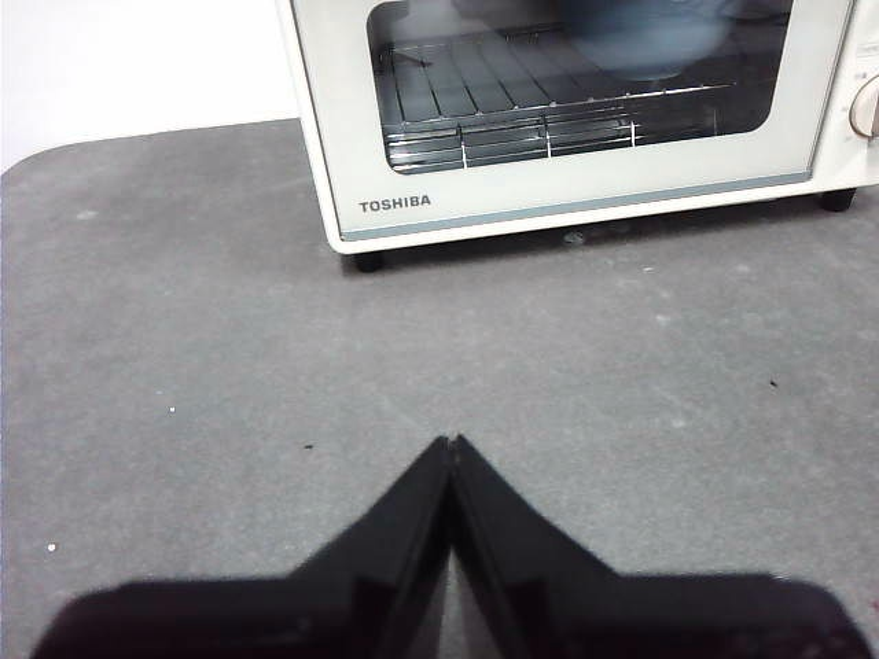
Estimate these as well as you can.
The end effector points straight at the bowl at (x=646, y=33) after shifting 4.0 in right and 4.0 in up.
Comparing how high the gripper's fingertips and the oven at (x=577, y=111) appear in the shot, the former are lower.
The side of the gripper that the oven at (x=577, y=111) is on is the right.
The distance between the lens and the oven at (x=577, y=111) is 13.7 in.
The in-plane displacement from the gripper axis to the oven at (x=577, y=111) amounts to 2.8 in right and 2.5 in up.
